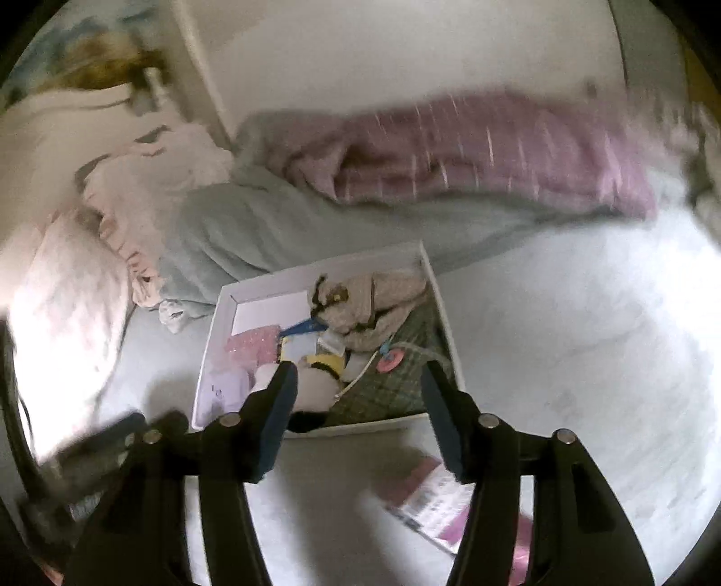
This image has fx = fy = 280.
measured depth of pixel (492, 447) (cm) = 6.3
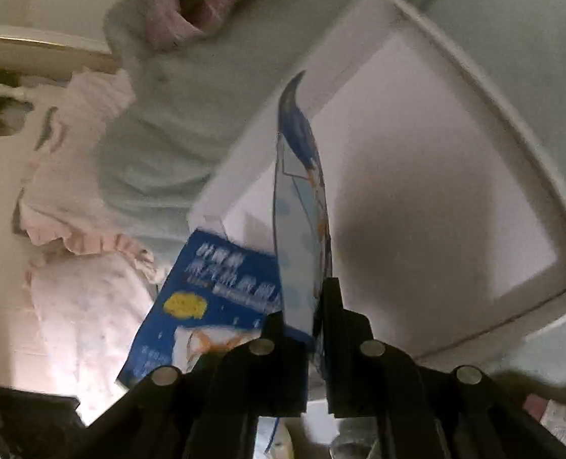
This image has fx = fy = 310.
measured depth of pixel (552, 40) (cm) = 9.4
